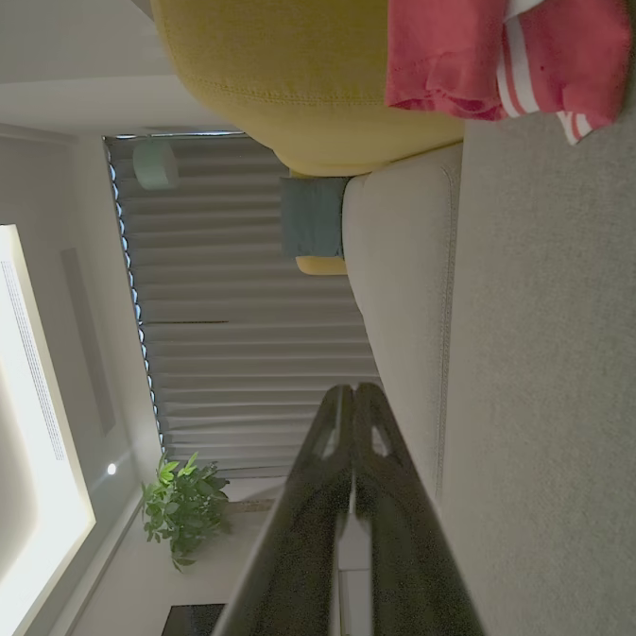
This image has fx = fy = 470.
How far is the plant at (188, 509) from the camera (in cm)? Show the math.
True size ≈ 62.2 cm
Endpoints: (157, 476), (213, 536)
Apparent size = √((213 − 157)² + (536 − 476)²) = 82 px
Depth = focal length × true size ÷ apparent size = 470 × 62.2 ÷ 82 = 356.5 cm
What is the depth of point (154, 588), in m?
3.101
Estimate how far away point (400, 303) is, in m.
0.789
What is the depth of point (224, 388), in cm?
407.7
